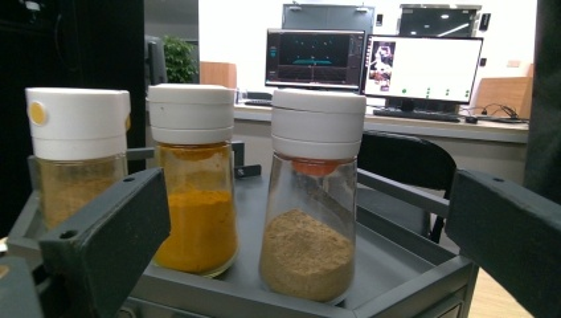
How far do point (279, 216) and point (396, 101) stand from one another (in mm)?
1782

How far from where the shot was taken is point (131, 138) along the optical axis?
4.846ft

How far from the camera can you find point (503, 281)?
0.075m

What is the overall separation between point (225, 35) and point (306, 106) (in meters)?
4.486

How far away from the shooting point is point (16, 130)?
1262 mm

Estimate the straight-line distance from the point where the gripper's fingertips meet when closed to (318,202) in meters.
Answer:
0.077

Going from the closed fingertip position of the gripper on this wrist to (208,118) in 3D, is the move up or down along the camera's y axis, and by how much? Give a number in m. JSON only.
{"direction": "up", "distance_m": 0.035}

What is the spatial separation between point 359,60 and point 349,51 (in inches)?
3.22

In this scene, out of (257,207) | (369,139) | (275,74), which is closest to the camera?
(257,207)

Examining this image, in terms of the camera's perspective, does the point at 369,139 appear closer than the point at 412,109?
Yes

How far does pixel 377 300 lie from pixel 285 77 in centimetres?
185.5

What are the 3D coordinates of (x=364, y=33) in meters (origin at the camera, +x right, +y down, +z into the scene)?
(0.518, -0.766, 1.756)

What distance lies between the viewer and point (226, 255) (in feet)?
0.725

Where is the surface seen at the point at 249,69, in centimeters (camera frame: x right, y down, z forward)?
(-44.7, -132.2, 425.7)

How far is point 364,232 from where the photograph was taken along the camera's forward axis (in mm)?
339

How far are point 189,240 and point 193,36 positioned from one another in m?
4.715

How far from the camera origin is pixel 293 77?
6.247 ft

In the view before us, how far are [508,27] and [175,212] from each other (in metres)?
4.479

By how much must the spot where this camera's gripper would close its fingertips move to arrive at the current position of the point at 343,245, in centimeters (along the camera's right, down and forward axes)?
(3.4, 5.1, 8.0)

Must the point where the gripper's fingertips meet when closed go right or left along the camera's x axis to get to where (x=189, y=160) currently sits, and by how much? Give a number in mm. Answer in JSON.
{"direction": "left", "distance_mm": 72}

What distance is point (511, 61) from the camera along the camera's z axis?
134.80 inches

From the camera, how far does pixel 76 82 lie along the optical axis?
1.374 meters

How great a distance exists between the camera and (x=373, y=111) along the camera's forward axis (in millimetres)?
1686

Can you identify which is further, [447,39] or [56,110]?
[447,39]

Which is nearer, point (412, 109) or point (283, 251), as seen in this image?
point (283, 251)

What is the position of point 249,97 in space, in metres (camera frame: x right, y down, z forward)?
(-0.206, -0.421, 1.968)

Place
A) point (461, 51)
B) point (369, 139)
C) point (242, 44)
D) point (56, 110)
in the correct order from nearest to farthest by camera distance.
point (56, 110)
point (369, 139)
point (461, 51)
point (242, 44)
